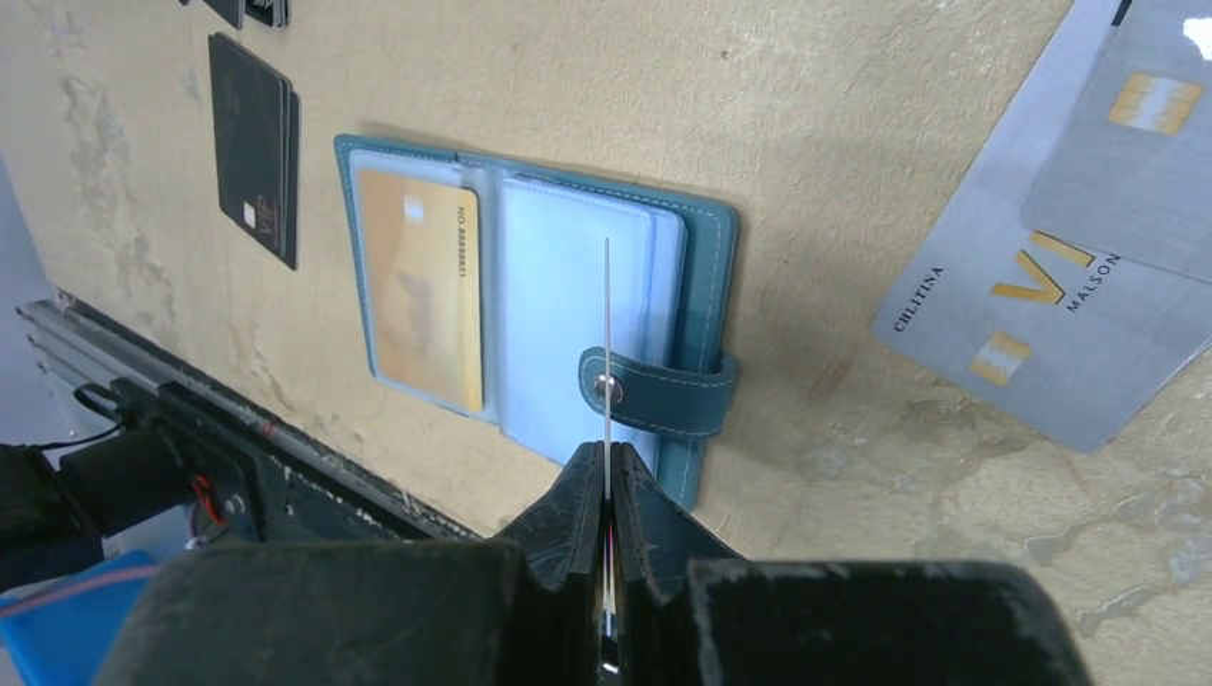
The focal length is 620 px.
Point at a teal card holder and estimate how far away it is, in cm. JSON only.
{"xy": [671, 363], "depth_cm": 18.4}
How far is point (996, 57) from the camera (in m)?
0.12
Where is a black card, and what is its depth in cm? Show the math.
Pixel: (255, 100)
Opposite edges: (251, 55), (263, 246)
Size in pixels = √((263 − 251)² + (246 − 55)²) = 191 px
True size ≈ 8.8 cm
Depth = focal length × true size ÷ size in pixels = 620 × 8.8 ÷ 191 = 28.6 cm
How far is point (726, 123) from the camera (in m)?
0.16
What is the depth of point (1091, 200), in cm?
12.0
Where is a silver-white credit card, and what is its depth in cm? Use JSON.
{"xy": [1058, 327], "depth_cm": 13.1}
